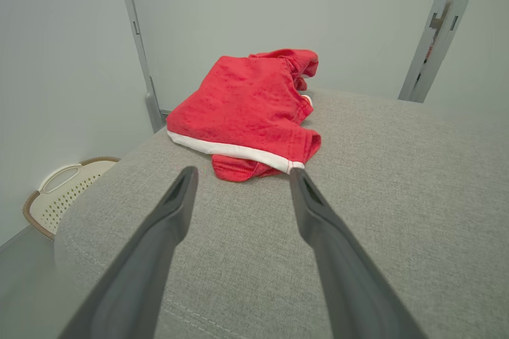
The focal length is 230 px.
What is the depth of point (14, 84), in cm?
46.7
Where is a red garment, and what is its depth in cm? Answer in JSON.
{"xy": [235, 121], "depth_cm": 28.3}
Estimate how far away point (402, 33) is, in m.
0.628
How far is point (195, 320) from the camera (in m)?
0.178
